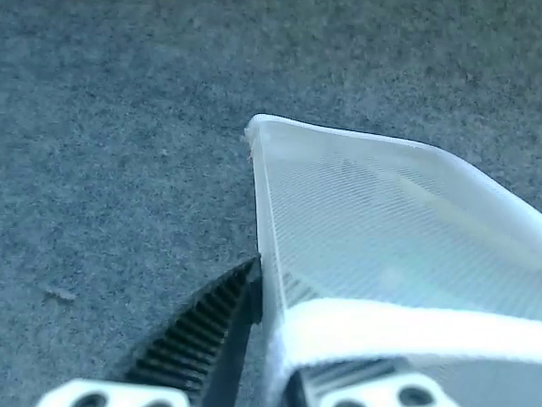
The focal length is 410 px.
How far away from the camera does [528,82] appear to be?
1.069 ft

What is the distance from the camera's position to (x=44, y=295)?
30.3cm

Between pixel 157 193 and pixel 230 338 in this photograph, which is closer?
pixel 230 338

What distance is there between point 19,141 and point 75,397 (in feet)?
1.011

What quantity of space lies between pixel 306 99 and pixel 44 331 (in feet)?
0.844

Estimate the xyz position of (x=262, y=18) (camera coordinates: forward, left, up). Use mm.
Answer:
(340, 7, 149)

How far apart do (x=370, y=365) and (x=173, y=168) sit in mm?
260

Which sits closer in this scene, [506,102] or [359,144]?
[359,144]

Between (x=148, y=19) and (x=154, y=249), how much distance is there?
0.611 ft

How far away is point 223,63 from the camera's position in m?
0.333

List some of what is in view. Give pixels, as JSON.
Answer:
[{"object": "pouch", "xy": [386, 227]}]

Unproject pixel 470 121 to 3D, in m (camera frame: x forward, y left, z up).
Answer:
(0.321, -0.155, 0.063)

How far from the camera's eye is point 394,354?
0.084 m

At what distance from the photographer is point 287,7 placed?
34.1 cm

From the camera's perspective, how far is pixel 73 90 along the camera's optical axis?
0.331m

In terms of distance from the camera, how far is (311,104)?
1.070ft

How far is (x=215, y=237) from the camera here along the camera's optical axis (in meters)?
0.308

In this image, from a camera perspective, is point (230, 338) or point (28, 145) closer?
point (230, 338)
